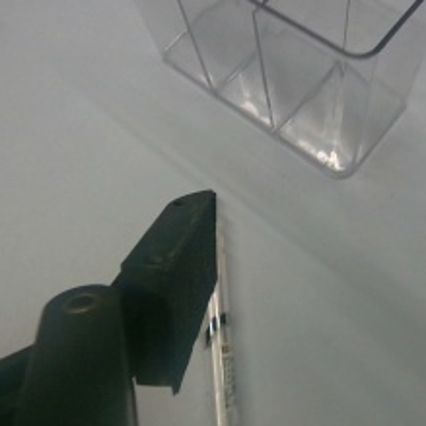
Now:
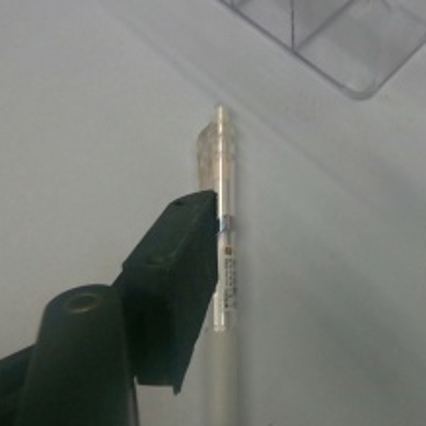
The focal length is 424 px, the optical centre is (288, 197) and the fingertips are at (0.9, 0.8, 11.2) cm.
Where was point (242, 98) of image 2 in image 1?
[227, 184]
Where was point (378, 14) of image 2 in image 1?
[353, 89]
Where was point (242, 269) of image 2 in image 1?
[239, 363]
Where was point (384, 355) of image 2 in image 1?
out of view
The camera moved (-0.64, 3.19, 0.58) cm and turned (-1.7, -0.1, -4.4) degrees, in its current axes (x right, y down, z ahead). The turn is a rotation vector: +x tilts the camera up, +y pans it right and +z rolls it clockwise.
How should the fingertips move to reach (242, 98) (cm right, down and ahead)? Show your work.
Same point in image 1: (227, 184)
Lens distortion: small
Corrected for the turn = (227, 184) rotated by (1.7, 0.1, 4.4) degrees = (229, 167)
Parallax in y = 167 - 98 = 69 px
Pixels from centre = 167 - 197 = -30 px
Depth = (focal length · move down - pixels from centre · move ahead) / parallax = (424 · 3.19 - (-30) · 0.58) / 69 = (1352.56 - (-17.4)) / 69 = 1369.96 / 69 = 19.9 cm
Right of the camera = (x - centre x) · depth / focal length = (242 - 288) · 19.9 / 424 = -2.2 cm
Down from the camera = (y - centre y) · depth / focal length = (98 - 197) · 19.9 / 424 = -4.6 cm
Offset = (right, down, depth) - fingertips = (-2.2, -4.6, 19.9) - (0.9, 0.8, 11.2) = (-3.1, -5.4, 8.7) cm
Between the fingers? no
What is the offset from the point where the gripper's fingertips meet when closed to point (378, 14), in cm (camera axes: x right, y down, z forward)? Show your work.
Same point in image 1: (353, 89)
Lens distortion: small
Corrected for the turn = (353, 89) rotated by (1.7, 0.1, 4.4) degrees = (363, 81)
Parallax in y = 81 - 14 = 67 px
Pixels from centre = 81 - 197 = -116 px
Depth = (focal length · move down - pixels from centre · move ahead) / parallax = (424 · 3.19 - (-116) · 0.58) / 67 = (1352.56 - (-67.28)) / 67 = 1419.84 / 67 = 21.2 cm
Right of the camera = (x - centre x) · depth / focal length = (378 - 288) · 21.2 / 424 = 4.5 cm
Down from the camera = (y - centre y) · depth / focal length = (14 - 197) · 21.2 / 424 = -9.2 cm
Offset = (right, down, depth) - fingertips = (4.5, -9.2, 21.2) - (0.9, 0.8, 11.2) = (3.6, -10.0, 10.0) cm
Between the fingers? no
